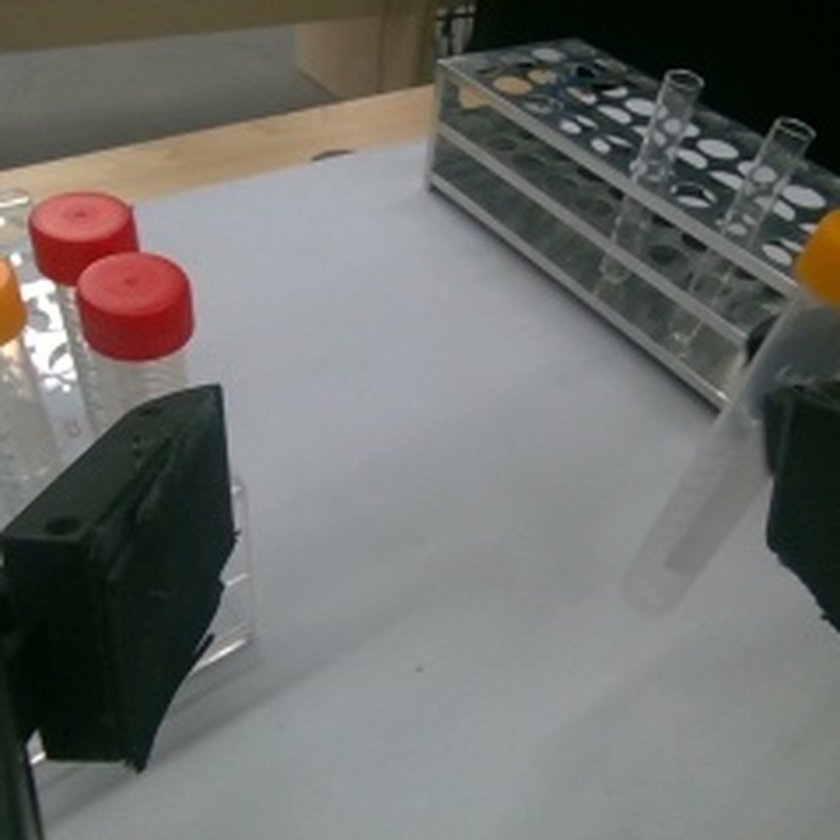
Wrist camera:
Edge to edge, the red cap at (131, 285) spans 2.0 centimeters.
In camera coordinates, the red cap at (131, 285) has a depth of 14.1 centimeters.
